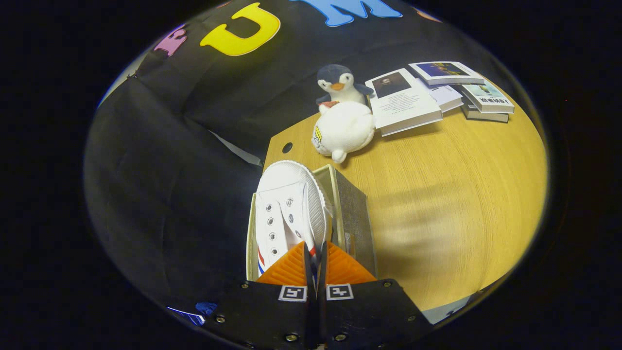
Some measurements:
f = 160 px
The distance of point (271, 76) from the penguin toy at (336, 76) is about 37.5 centimeters.
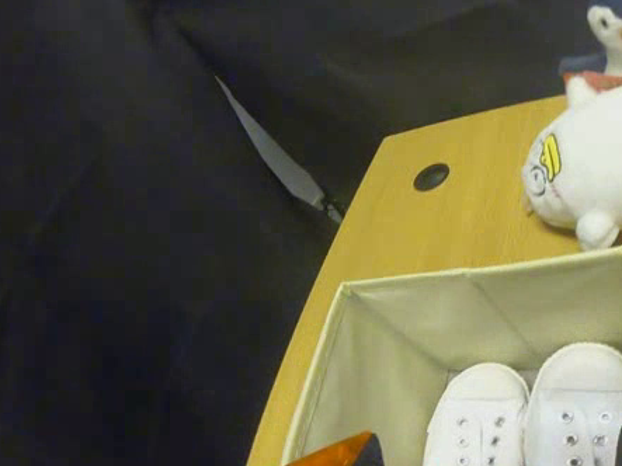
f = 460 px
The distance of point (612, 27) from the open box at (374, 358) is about 40.3 centimeters.
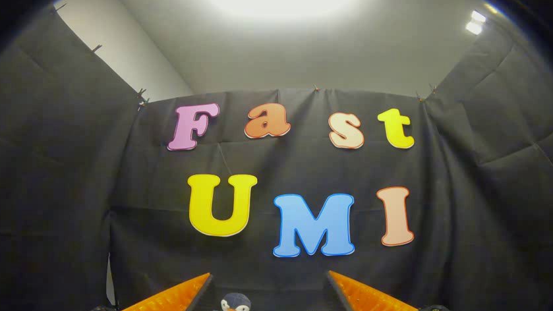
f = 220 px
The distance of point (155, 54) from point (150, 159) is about 197.9 centimeters.
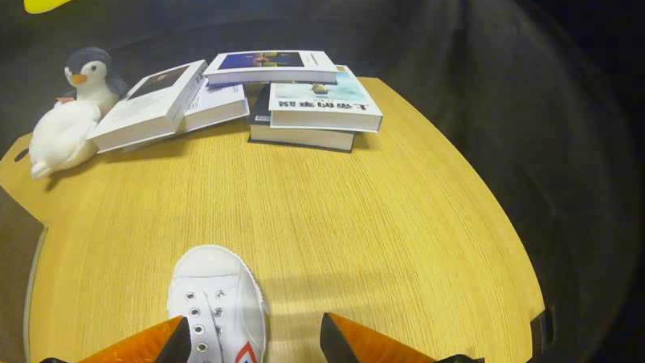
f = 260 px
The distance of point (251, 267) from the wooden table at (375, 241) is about 14.6 centimeters.
